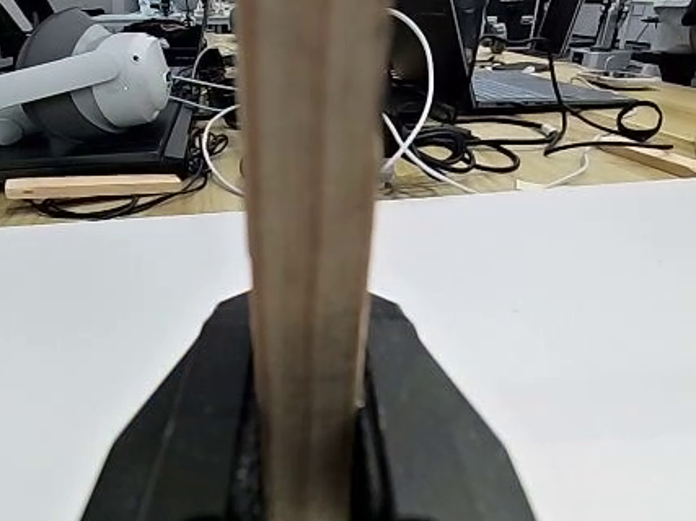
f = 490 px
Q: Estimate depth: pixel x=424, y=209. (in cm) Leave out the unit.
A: 34.6
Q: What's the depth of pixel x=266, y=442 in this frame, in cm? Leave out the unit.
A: 6.1
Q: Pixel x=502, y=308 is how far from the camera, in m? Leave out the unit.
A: 0.238
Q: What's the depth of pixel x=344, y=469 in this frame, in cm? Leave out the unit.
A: 6.4
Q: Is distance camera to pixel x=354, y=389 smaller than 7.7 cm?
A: yes
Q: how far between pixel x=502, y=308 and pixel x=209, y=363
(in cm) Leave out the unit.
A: 19.5
